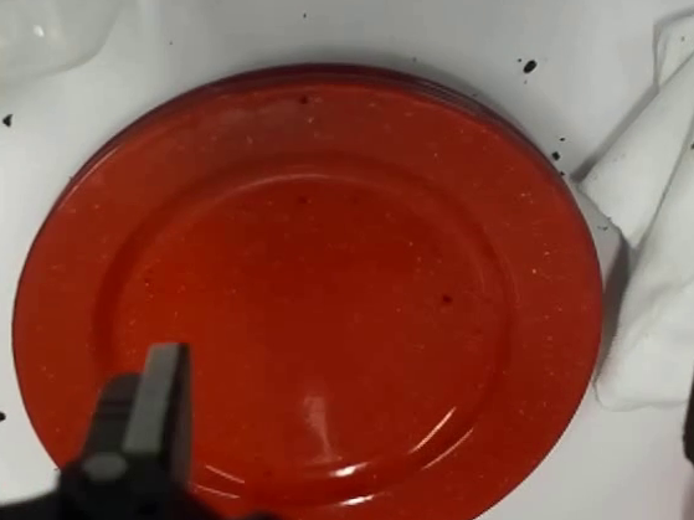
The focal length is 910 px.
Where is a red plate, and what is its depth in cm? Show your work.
Position in the image: (322, 225)
Edges: (53, 209), (583, 388)
Size in pixels = √((583 − 53)² + (388 − 209)²) = 559 px
Real size ≈ 25.1 cm
Depth = focal length × real size / size in pixels = 910 × 25.1 / 559 = 40.9 cm
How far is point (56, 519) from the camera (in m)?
0.11
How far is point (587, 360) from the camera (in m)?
0.41
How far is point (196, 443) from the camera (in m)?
0.45
